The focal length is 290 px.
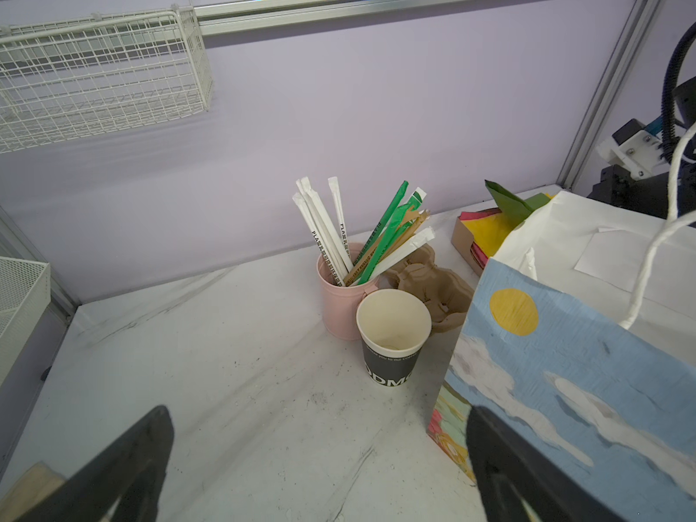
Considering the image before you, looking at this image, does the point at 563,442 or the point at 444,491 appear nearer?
the point at 563,442

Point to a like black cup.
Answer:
(392,344)

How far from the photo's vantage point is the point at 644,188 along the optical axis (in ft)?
1.162

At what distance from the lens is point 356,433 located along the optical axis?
375 mm

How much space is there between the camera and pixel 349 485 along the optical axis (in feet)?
1.103

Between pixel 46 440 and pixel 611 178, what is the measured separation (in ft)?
2.580

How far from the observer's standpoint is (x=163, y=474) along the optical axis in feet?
0.283

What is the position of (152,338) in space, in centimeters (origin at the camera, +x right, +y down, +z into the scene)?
(-33.8, 12.4, 47.9)

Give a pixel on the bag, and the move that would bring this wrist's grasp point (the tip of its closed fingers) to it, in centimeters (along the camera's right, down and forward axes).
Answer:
(590, 362), offset (14.2, 0.3, 8.2)

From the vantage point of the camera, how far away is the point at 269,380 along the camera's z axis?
424 mm

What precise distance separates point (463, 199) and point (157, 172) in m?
0.669

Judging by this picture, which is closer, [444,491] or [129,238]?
[444,491]

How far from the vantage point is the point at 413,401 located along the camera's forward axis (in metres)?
0.403

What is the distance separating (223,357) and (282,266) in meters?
0.208

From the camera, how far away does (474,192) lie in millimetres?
755

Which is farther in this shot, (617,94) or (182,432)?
(617,94)

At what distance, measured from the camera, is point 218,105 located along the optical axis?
17.82 inches

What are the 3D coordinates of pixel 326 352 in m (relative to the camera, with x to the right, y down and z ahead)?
(-0.035, 0.132, 0.456)

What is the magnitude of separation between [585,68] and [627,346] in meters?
0.721
